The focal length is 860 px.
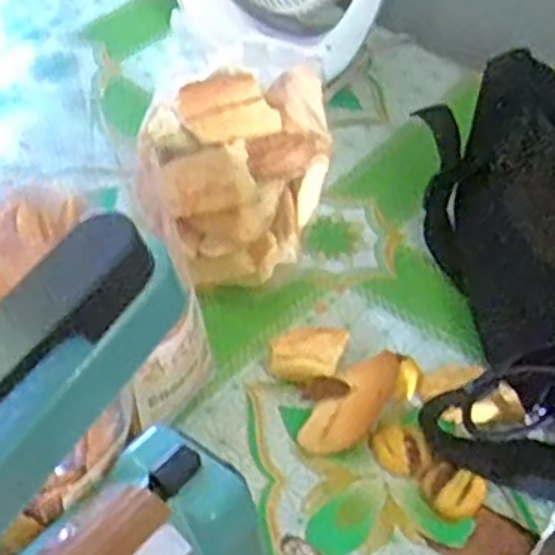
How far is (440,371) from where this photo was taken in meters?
0.547

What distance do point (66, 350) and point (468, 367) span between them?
1.105 feet

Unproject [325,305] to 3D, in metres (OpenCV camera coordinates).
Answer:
(0.032, 0.020, 0.593)

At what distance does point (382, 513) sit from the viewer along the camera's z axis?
0.484m

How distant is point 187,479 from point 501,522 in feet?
0.651

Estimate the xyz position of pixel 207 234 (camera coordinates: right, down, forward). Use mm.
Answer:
(-46, -28, 558)

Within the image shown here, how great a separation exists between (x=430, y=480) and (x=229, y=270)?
182 mm

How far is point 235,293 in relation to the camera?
601mm

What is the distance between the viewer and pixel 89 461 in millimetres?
415

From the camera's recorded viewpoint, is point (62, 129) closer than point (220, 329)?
No

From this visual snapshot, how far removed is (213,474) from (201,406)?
5.20 inches

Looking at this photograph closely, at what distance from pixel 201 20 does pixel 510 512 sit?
50.9 centimetres

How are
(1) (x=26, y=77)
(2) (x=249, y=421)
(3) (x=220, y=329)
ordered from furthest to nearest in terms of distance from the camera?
(1) (x=26, y=77) > (3) (x=220, y=329) > (2) (x=249, y=421)

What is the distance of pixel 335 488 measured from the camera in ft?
1.617

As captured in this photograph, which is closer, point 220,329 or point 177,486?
point 177,486

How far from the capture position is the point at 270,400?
53.5 cm

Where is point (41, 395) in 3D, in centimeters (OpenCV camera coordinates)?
(-7.3, 3.7, 26.1)

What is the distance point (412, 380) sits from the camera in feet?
1.812

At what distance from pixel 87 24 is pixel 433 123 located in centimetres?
34.3

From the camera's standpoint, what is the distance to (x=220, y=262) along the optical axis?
56.0cm

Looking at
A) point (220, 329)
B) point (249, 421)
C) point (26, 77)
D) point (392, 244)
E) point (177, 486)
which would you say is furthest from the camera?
point (26, 77)

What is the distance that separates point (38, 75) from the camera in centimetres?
74.3
